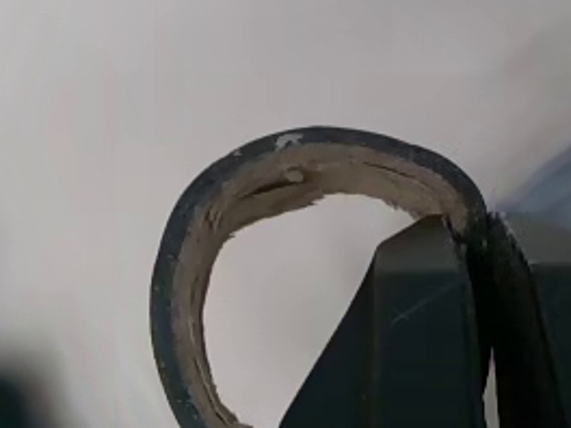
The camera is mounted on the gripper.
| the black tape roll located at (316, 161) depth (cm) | 10 |
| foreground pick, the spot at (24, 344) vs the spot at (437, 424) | spot at (437, 424) |
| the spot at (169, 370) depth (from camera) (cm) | 9 |
